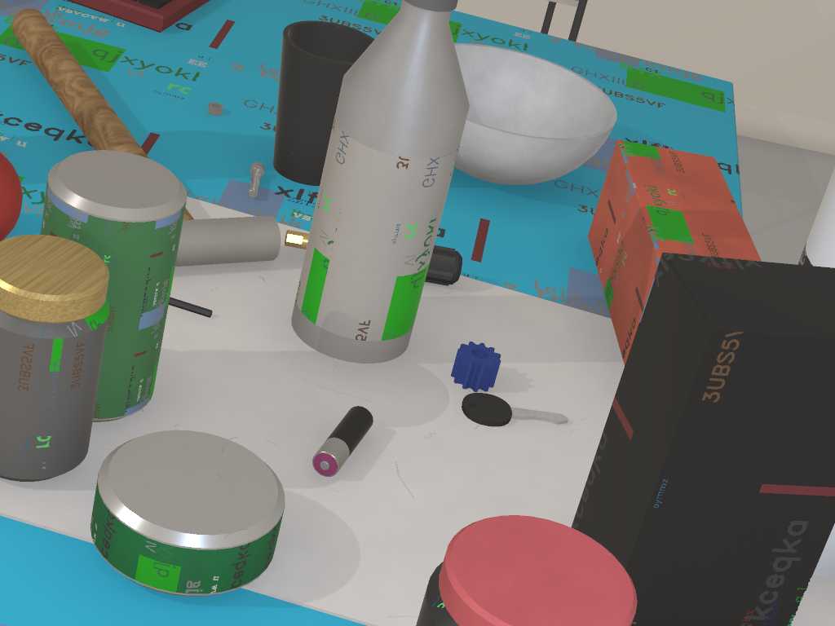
### Compute the norm of the vector from the key located at [501, 411] to the spot at [197, 554]. Give it in mm.
Looks like 248 mm.

### please estimate depth for the spot at [40, 225]
Give it in mm.
It's 1026 mm away.

### From where this photo was taken, how far away is the gear located at [475, 367] in mm?
It's 966 mm away.

### Let me know whether the can located at [187, 513] is farther from the camera than 2000 mm. Yes or no?
No.

### Between the spot at [197, 554] and the nut located at [215, 108], which is at greater depth?
It would be the nut located at [215, 108].

### What's the as-the-crow-flies distance from the nut located at [215, 108] to the gear located at [475, 367] in mm?
I'd say 339 mm.

### closer to camera: the key located at [501, 411] or the spot at [89, 347]?
The spot at [89, 347], it seems.

